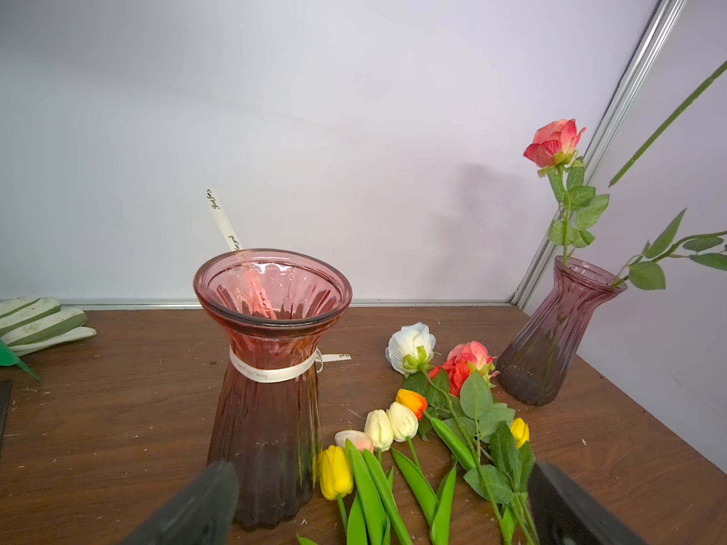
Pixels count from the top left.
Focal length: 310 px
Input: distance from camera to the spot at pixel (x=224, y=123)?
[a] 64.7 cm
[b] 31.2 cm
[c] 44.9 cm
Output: c
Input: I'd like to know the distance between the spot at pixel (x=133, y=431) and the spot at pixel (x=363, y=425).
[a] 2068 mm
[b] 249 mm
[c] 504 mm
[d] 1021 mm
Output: b
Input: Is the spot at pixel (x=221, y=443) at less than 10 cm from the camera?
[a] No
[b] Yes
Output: a
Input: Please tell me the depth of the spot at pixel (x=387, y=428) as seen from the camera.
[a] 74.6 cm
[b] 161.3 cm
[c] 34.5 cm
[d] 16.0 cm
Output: c
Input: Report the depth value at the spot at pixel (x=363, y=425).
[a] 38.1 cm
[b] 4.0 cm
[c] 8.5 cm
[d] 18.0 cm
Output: a
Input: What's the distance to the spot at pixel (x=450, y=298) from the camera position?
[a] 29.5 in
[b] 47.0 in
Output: a
